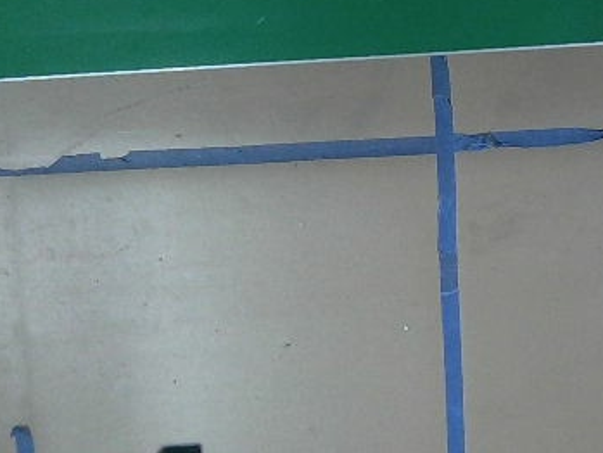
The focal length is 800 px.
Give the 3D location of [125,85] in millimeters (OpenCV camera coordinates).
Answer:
(-95, -77, 444)

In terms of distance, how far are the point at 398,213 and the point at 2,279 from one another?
0.223 meters

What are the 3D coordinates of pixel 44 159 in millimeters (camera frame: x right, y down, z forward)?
(-140, -37, 455)

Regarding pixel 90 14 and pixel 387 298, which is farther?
pixel 387 298

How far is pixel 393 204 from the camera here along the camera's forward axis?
44.3 cm

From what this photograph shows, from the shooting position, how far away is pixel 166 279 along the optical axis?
0.461 m

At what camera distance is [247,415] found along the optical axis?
471 mm

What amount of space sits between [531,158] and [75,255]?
0.850 ft

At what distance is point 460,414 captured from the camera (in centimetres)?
46.1

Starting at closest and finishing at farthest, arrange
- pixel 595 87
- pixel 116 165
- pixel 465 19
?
pixel 465 19, pixel 595 87, pixel 116 165

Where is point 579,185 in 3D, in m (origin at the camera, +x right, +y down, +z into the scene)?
(0.154, -0.022, 0.431)

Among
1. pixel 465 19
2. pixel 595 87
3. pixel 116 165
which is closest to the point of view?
pixel 465 19

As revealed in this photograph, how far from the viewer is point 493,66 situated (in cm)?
42.4

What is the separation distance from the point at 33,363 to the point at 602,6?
36.0 centimetres

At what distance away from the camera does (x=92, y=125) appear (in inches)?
17.69

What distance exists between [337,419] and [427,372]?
0.190 feet

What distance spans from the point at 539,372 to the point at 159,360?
216 mm

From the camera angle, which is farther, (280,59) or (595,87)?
(595,87)

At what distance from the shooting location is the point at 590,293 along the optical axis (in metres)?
0.441

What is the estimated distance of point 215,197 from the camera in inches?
17.75

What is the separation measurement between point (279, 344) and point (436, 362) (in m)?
0.090

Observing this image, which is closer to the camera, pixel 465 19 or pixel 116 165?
pixel 465 19

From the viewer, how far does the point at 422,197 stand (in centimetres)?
44.0
